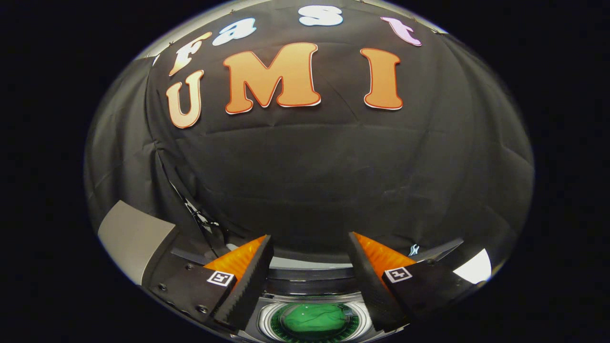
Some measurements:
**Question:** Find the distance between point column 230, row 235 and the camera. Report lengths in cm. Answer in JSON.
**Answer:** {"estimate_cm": 122.0}

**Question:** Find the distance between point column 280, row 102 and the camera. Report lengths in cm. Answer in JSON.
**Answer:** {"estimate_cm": 52.1}

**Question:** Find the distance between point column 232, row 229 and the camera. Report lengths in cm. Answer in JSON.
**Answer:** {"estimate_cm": 111.2}

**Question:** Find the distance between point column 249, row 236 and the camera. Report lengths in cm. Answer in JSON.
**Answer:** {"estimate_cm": 110.2}

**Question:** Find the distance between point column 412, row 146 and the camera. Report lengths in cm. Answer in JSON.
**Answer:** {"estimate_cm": 54.3}

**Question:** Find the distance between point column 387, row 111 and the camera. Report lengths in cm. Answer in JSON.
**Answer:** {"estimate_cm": 49.1}

